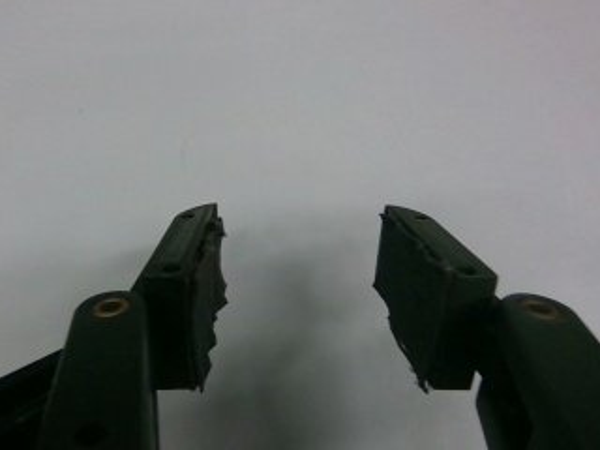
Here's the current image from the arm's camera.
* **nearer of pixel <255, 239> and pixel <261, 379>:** pixel <261, 379>
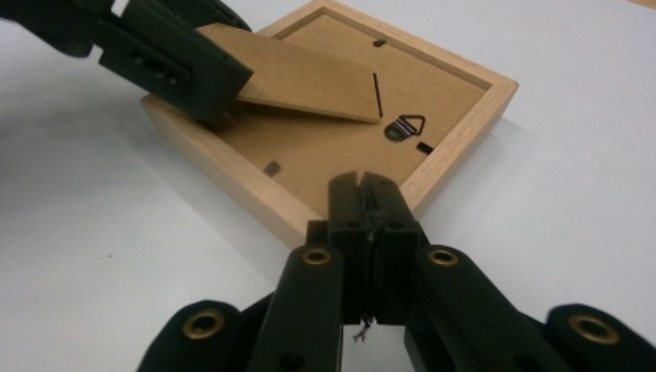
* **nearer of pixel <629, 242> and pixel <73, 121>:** pixel <629, 242>
